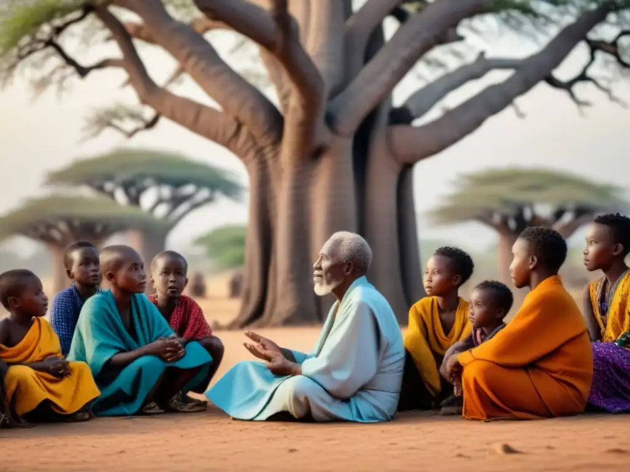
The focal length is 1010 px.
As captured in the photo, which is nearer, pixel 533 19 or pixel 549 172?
pixel 533 19

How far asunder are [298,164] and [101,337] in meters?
8.62

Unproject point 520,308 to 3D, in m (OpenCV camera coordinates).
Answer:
(1.17, 0.41, 5.72)

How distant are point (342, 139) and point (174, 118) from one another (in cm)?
272

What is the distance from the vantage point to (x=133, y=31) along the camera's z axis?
16375mm

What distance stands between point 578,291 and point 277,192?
19.7m

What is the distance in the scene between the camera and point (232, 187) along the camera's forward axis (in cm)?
3641

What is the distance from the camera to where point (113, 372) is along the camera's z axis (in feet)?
20.3

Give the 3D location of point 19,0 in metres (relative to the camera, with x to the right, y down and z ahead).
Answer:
(-4.94, -3.94, 16.83)

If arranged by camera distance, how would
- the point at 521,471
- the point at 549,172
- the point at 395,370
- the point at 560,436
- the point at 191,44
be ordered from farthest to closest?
the point at 549,172
the point at 191,44
the point at 395,370
the point at 560,436
the point at 521,471

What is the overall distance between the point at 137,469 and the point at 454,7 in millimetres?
11458

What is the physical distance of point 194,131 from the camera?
15.4 meters

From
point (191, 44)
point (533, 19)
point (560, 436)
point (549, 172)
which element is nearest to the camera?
point (560, 436)

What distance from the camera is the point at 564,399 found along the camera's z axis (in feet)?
18.6

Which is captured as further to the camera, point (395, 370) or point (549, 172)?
point (549, 172)

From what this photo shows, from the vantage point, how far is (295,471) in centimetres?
419

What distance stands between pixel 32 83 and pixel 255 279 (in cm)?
628

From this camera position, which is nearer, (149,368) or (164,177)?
(149,368)

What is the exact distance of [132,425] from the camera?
574 centimetres

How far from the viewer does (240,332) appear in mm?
14383

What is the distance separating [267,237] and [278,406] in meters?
9.48

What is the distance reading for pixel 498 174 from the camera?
109 ft

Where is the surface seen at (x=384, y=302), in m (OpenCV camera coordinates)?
(0.40, 0.38, 5.80)
